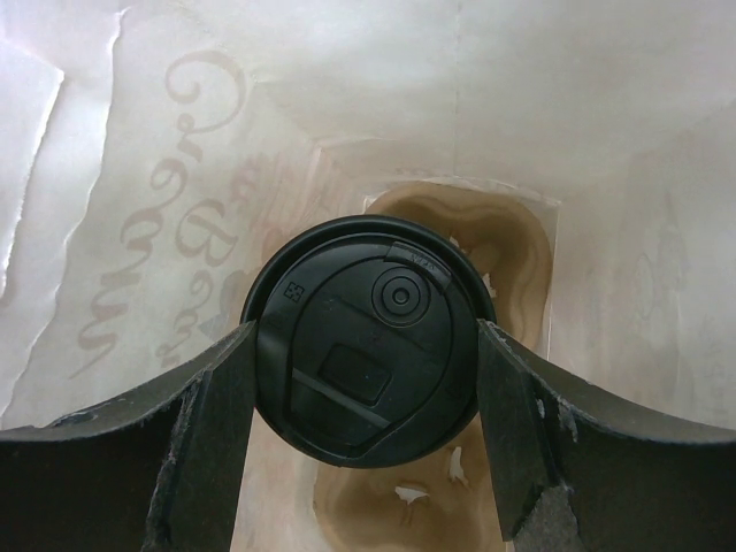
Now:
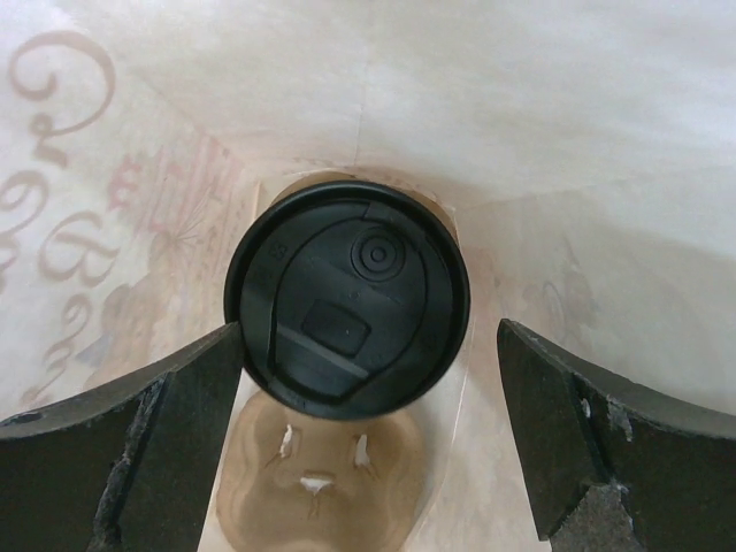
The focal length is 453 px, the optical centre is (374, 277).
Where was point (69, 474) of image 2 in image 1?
on the gripper
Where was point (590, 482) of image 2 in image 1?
on the gripper
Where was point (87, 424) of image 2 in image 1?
on the gripper
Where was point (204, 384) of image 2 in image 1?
on the gripper
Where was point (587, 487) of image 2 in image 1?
on the gripper
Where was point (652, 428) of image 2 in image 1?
on the gripper
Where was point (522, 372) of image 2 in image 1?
on the gripper
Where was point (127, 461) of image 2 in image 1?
on the gripper
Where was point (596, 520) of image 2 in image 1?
on the gripper
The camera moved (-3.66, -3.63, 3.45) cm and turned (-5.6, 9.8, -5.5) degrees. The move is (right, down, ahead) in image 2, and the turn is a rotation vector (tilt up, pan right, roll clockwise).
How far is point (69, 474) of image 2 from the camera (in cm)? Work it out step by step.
Same point in image 1: it moves with the camera, so can't triangulate
Depth: about 6.5 cm
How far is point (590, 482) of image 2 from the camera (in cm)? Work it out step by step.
Same point in image 1: it moves with the camera, so can't triangulate
Depth: about 8.5 cm
